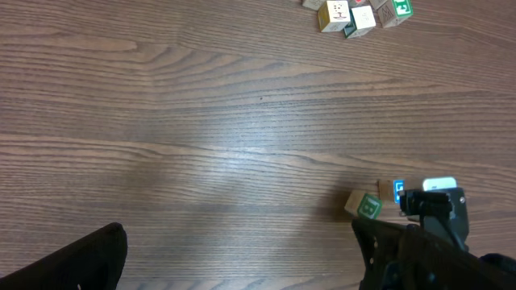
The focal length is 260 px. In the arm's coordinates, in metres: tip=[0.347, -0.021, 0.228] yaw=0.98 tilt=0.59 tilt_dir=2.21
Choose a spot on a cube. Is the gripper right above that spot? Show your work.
Cube: pixel (334, 16)
Where the gripper would land: (216, 189)
Gap right in the image ~ 0.145 m
Gap up in the image ~ 0.226 m
Image right, in the arm's axes = (cos(yaw), sin(yaw)) = (cos(0.98), sin(0.98)) = (0.557, 0.830)
Image up, in the arm's axes = (-sin(yaw), cos(yaw)) = (-0.830, 0.557)
Move = gap right * image right + gap up * image up = 0.145 * (0.557, 0.830) + 0.226 * (-0.830, 0.557) = (-0.107, 0.246) m
Goal = tip + move = (0.347, -0.021) + (-0.107, 0.246) = (0.240, 0.225) m
Distance to move = sqrt((-0.107)**2 + 0.246**2) = 0.268 m
Lined up (within 0.02 m)? 0.268 >= 0.02, so no
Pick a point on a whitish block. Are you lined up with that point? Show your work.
Whitish block: pixel (395, 12)
Where the gripper would land: (216, 189)
Gap right in the image ~ 0.239 m
Gap up in the image ~ 0.246 m
Image right, in the arm's axes = (cos(yaw), sin(yaw)) = (cos(0.98), sin(0.98)) = (0.557, 0.830)
Image up, in the arm's axes = (-sin(yaw), cos(yaw)) = (-0.830, 0.557)
Move = gap right * image right + gap up * image up = 0.239 * (0.557, 0.830) + 0.246 * (-0.830, 0.557) = (-0.071, 0.335) m
Goal = tip + move = (0.347, -0.021) + (-0.071, 0.335) = (0.276, 0.314) m
Distance to move = sqrt((-0.071)**2 + 0.335**2) = 0.342 m
Lined up (within 0.02 m)? 0.342 >= 0.02, so no
